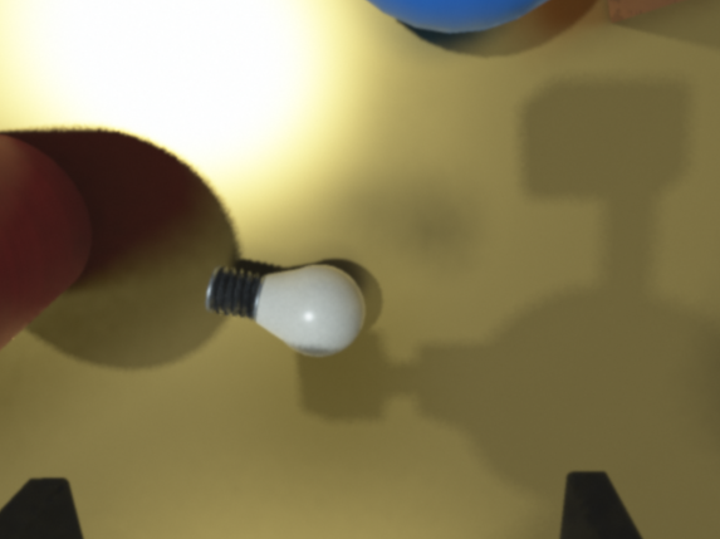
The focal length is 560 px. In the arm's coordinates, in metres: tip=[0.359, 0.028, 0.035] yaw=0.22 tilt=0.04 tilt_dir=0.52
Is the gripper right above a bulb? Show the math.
Bulb: pixel (293, 305)
Where the gripper would land: (343, 346)
Error right in the image: about -0.012 m
Error up in the image: about 0.013 m
Image right, in the arm's axes = (cos(yaw), sin(yaw)) = (cos(0.22), sin(0.22)) = (0.976, 0.218)
Image up, in the arm's axes = (-sin(yaw), cos(yaw)) = (-0.218, 0.976)
Move = error right * image right + error up * image up = -0.012 * (0.976, 0.218) + 0.013 * (-0.218, 0.976) = (-0.015, 0.010) m
Goal = tip + move = (0.359, 0.028) + (-0.015, 0.010) = (0.344, 0.038) m
Length of the move = sqrt((-0.015)^2 + 0.010^2) = 0.018 m
Lined up (within 0.02 m)? 0.018 < 0.02, so yes
